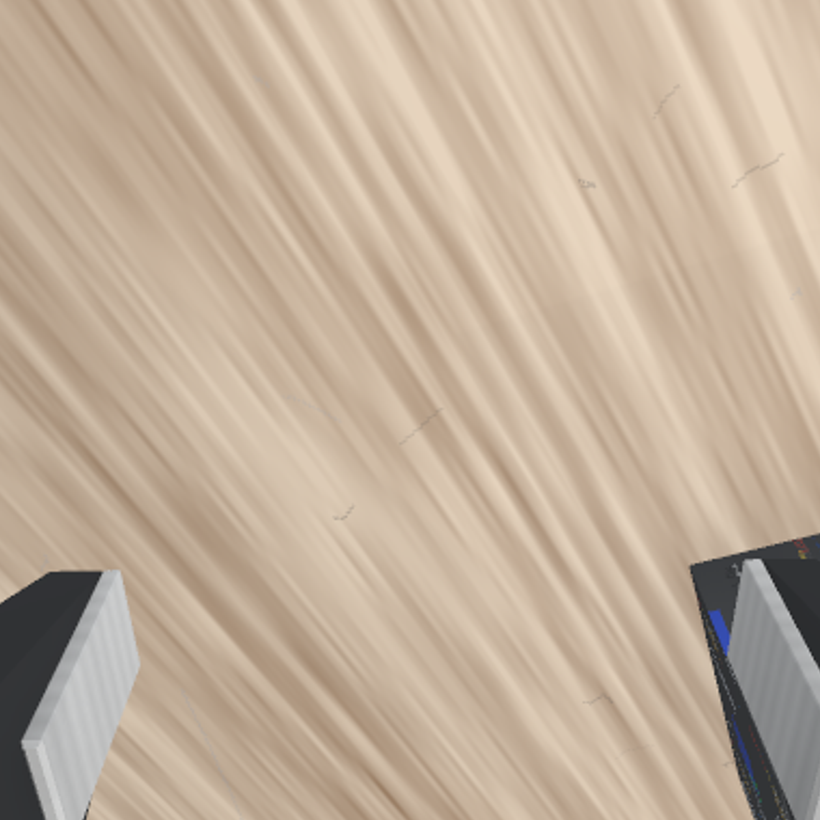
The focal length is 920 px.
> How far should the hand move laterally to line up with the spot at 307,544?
left by 3.3cm
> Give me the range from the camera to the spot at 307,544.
approximately 25.7cm
